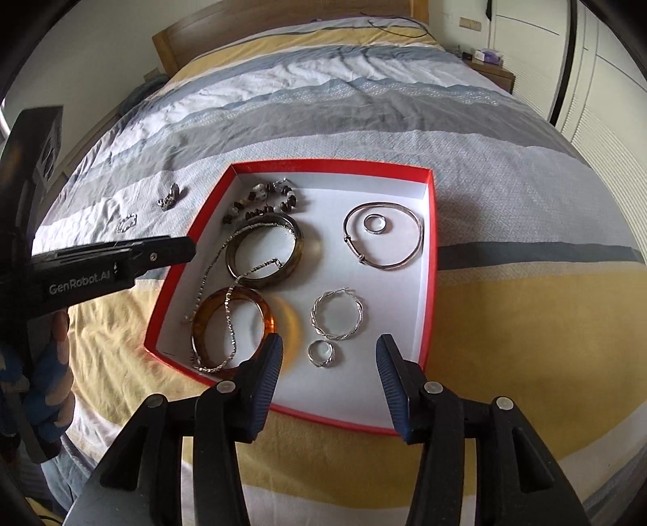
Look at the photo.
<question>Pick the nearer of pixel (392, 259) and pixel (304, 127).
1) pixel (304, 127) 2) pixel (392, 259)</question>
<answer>2</answer>
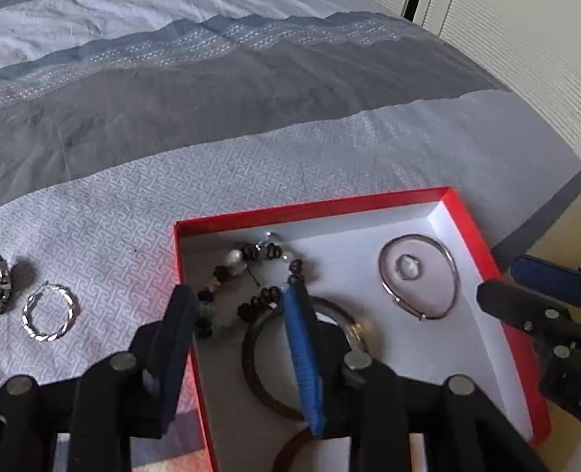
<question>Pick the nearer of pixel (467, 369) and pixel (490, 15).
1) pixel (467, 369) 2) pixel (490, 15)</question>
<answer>1</answer>
